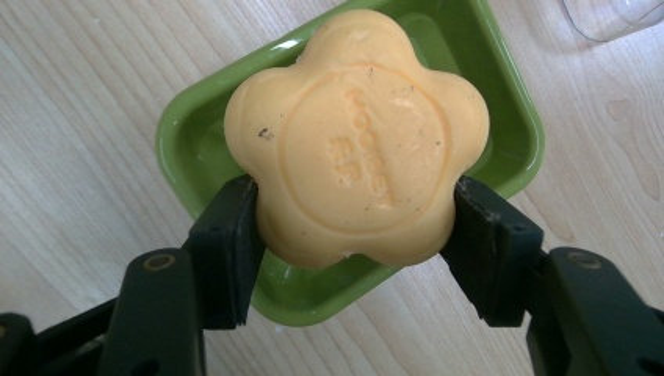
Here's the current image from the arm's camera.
Can you estimate how wide the flower-shaped yellow-orange soap actually is? Tell me briefly. That'd be about 5.2 cm.
The green soap dish is how far from the camera? Tell me briefly. About 12.8 cm from the camera.
